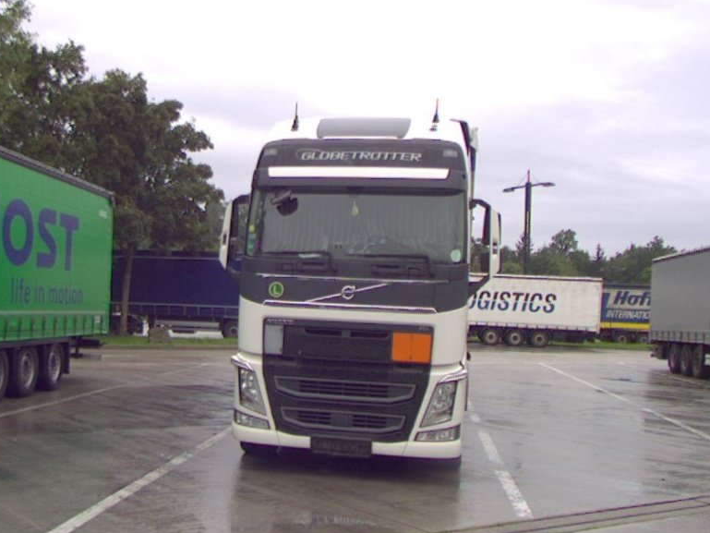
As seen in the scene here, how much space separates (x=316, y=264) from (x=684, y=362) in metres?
26.2

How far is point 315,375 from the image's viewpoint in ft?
30.9

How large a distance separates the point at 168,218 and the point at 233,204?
26.9 metres

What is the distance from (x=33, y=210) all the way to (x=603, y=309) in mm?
43148

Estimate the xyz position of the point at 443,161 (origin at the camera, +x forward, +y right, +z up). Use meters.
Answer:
(9.65, 0.83, 1.00)

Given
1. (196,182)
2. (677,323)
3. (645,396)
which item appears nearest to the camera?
(645,396)

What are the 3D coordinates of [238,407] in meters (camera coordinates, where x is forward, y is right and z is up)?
(9.51, -1.22, -1.42)

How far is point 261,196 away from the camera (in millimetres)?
9880

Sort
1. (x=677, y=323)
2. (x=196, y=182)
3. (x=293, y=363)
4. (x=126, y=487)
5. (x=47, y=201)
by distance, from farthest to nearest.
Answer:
(x=196, y=182)
(x=677, y=323)
(x=47, y=201)
(x=293, y=363)
(x=126, y=487)

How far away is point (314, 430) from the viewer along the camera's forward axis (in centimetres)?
939

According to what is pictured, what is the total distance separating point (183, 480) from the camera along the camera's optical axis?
27.9ft

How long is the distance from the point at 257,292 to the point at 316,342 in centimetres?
80

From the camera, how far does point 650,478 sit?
10437 mm

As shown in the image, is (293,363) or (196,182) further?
(196,182)

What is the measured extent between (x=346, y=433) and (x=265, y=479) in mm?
995

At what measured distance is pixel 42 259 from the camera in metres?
15.4

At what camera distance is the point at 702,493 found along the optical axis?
9906mm

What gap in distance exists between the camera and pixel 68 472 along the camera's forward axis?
847cm

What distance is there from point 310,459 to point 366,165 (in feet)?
10.0

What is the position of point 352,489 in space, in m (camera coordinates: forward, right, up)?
(8.74, -0.04, -2.03)

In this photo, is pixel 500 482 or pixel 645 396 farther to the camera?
pixel 645 396

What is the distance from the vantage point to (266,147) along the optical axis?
10054 millimetres

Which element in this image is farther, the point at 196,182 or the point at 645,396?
the point at 196,182
